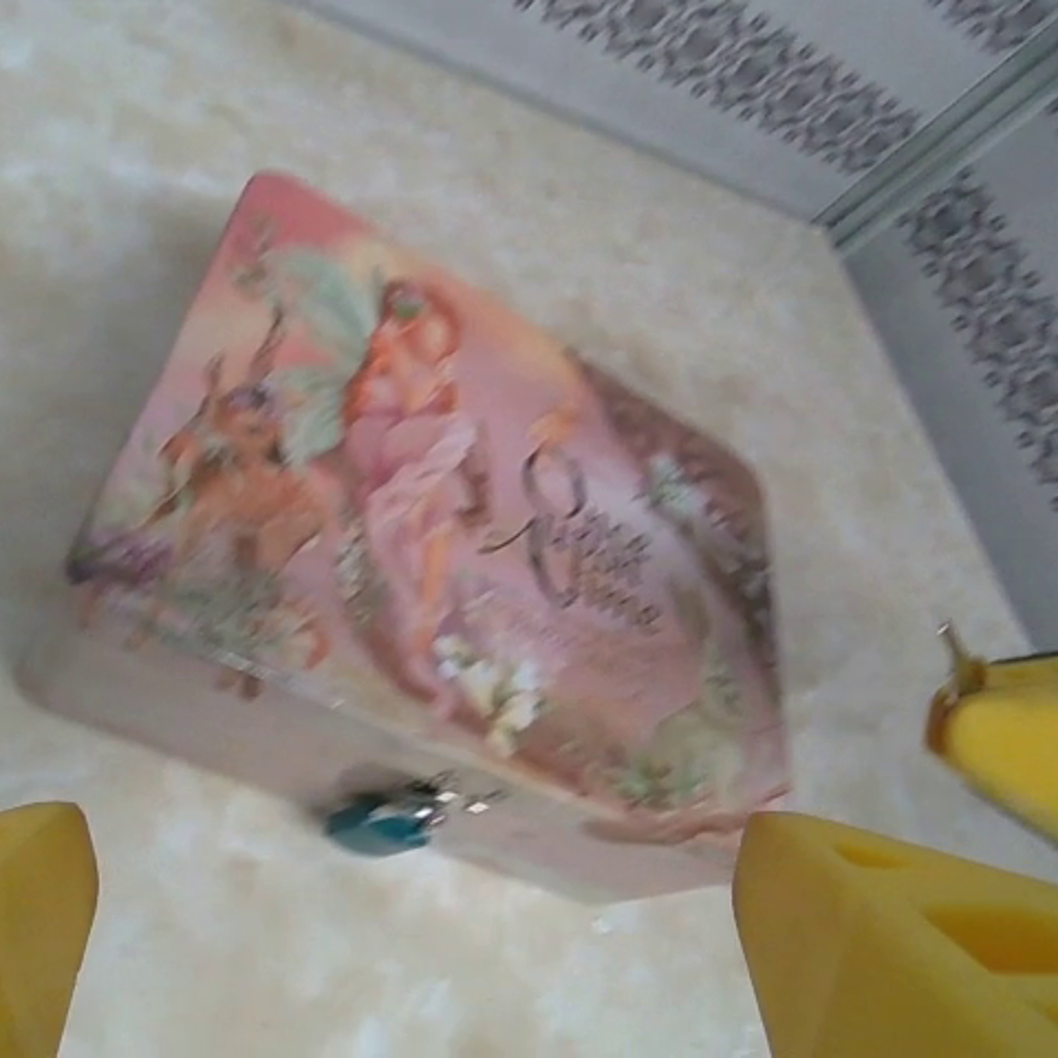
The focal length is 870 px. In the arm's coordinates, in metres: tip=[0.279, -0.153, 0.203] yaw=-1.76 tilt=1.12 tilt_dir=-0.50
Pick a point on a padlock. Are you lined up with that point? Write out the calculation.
Padlock: pixel (382, 823)
Spot straight below the gripper: (32, 990)
Gap right in the picture ~ 0.083 m
Gap up in the picture ~ 0.047 m
Picture right, in the arm's axes = (cos(yaw), sin(yaw)) = (cos(-1.76), sin(-1.76)) = (-0.188, -0.982)
Picture up, in the arm's axes = (-sin(yaw), cos(yaw)) = (0.982, -0.188)
Move = gap right * picture right + gap up * picture up = 0.083 * (-0.188, -0.982) + 0.047 * (0.982, -0.188) = (0.031, -0.090) m
New position = tip + move = (0.279, -0.153) + (0.031, -0.090) = (0.310, -0.243) m
Length of the move = sqrt(0.031**2 + (-0.090)**2) = 0.095 m
Lined up (within 0.02 m)? 0.095 >= 0.02, so no
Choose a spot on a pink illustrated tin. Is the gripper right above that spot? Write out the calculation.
Pink illustrated tin: pixel (446, 554)
Spot straight below the gripper: (32, 990)
Gap right in the picture ~ 0.075 m
Gap up in the picture ~ 0.115 m
Picture right, in the arm's axes = (cos(yaw), sin(yaw)) = (cos(-1.76), sin(-1.76)) = (-0.188, -0.982)
Picture up, in the arm's axes = (-sin(yaw), cos(yaw)) = (0.982, -0.188)
Move = gap right * picture right + gap up * picture up = 0.075 * (-0.188, -0.982) + 0.115 * (0.982, -0.188) = (0.099, -0.095) m
New position = tip + move = (0.279, -0.153) + (0.099, -0.095) = (0.378, -0.248) m
Length of the move = sqrt(0.099**2 + (-0.095)**2) = 0.137 m
Lined up (within 0.02 m)? 0.137 >= 0.02, so no
